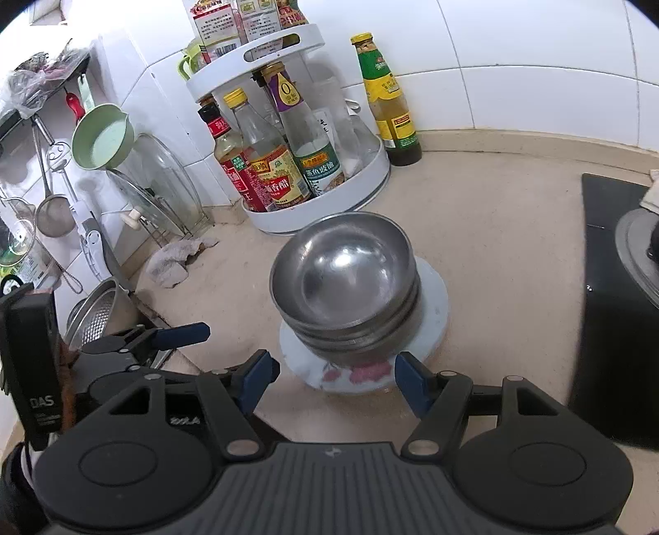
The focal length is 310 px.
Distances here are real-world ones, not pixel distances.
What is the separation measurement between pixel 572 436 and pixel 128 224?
31.03 inches

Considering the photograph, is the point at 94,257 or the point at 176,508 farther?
the point at 94,257

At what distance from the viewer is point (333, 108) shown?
0.444m

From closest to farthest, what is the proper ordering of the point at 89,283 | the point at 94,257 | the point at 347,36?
the point at 347,36 < the point at 94,257 < the point at 89,283

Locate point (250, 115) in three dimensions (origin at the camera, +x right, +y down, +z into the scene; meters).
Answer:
(-0.119, -0.246, 0.384)

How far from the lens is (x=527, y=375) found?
0.718 feet

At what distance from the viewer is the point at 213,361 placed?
14.96 inches

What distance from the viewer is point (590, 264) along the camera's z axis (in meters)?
0.248

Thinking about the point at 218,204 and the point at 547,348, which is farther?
the point at 218,204

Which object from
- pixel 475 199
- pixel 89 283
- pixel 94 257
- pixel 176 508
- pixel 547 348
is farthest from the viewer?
pixel 89 283

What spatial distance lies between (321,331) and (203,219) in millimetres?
603

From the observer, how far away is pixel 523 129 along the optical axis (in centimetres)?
41.3

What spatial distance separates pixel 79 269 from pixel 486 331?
2.982 feet

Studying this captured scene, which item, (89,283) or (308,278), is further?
(89,283)

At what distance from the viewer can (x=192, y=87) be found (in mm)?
370

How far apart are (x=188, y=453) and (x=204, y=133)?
639 mm

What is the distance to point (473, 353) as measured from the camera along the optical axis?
25.6 centimetres

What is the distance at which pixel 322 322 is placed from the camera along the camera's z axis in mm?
229

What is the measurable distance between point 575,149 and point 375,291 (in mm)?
465

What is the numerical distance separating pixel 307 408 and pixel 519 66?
577mm

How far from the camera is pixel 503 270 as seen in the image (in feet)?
0.993

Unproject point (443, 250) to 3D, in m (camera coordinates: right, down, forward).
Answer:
(0.137, -0.043, 0.360)

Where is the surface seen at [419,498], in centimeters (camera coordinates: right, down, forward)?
(1.5, 3.7, 4.2)
